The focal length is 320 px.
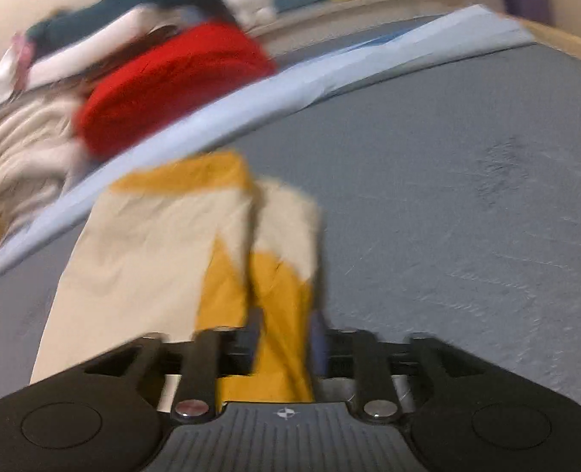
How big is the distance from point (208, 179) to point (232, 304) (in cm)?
18.2

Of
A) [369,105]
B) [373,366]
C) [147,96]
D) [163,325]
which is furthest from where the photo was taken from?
[147,96]

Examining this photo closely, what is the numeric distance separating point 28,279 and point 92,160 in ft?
1.382

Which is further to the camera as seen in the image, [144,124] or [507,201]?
[144,124]

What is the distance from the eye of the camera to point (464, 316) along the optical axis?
0.239 meters

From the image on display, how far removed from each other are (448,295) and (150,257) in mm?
301

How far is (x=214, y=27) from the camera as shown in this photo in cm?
80.0

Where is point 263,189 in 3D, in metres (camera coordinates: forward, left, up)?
(0.399, 0.034, 0.058)

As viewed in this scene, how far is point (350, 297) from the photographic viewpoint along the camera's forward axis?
29.8 centimetres

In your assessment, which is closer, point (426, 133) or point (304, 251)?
point (304, 251)

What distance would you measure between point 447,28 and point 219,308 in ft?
3.025

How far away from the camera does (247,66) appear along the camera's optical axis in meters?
0.748

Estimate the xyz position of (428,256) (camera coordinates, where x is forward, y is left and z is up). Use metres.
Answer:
(0.296, -0.138, -0.020)

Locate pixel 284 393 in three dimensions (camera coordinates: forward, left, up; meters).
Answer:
(0.191, 0.004, -0.103)

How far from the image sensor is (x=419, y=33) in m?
0.719

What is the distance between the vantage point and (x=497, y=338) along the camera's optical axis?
8.34 inches

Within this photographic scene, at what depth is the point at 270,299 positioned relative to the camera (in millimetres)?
256

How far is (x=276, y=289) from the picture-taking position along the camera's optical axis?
0.871 feet

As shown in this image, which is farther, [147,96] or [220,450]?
[147,96]

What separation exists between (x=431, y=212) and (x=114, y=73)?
901mm

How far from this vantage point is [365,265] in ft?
1.042

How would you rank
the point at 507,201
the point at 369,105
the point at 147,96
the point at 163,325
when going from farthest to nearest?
the point at 147,96
the point at 369,105
the point at 507,201
the point at 163,325

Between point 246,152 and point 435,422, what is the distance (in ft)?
1.978
